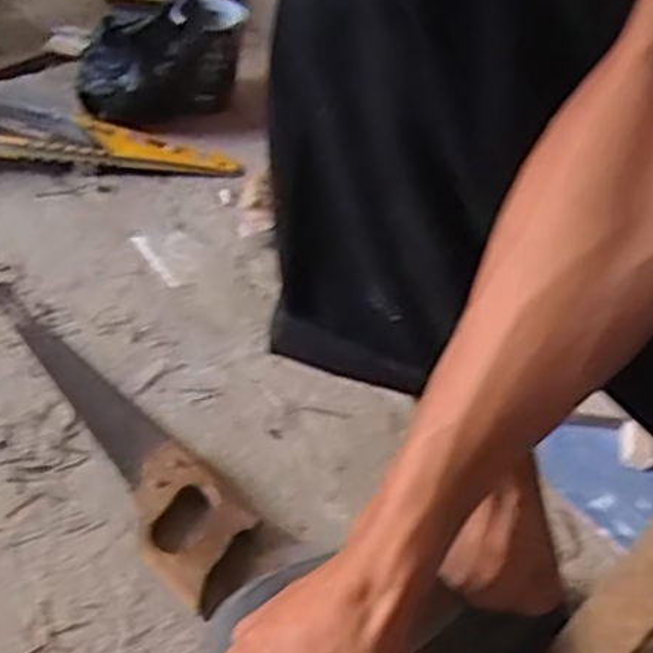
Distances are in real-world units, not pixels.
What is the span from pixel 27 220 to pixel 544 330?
2.429 feet

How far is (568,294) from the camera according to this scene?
379 mm

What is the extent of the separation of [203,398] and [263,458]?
8.8 centimetres

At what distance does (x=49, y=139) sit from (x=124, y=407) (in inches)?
17.39

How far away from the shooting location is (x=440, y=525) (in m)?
0.381

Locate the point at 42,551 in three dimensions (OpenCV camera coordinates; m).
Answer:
(-0.225, 0.179, 0.642)

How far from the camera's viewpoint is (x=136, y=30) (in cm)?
114.7

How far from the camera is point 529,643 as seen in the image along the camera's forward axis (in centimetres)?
62.2

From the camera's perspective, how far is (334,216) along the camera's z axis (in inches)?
19.85

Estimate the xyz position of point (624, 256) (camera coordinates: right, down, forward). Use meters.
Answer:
(0.117, -0.026, 0.381)

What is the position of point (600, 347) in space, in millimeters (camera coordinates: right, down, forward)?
(112, 11, 390)

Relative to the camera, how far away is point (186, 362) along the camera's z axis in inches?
33.30

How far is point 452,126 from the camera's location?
41.7 centimetres

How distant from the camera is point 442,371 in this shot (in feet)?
1.331

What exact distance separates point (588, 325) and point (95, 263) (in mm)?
658

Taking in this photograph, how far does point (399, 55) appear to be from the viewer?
0.407 metres

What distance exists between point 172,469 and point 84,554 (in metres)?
0.103

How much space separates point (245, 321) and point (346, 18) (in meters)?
0.522
